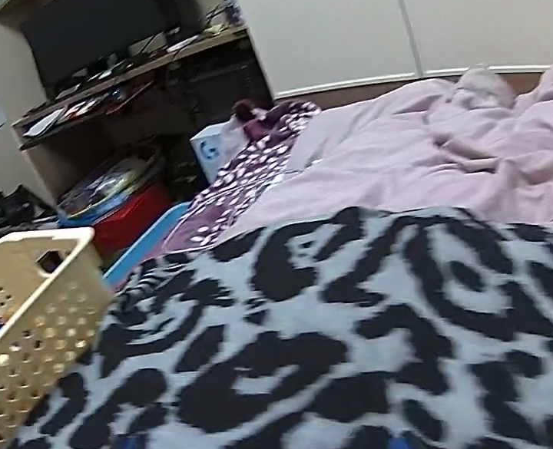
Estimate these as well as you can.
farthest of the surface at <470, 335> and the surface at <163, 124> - the surface at <163, 124>
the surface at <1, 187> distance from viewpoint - 81.1 inches
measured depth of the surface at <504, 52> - 39.8 inches
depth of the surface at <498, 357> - 6.8 inches
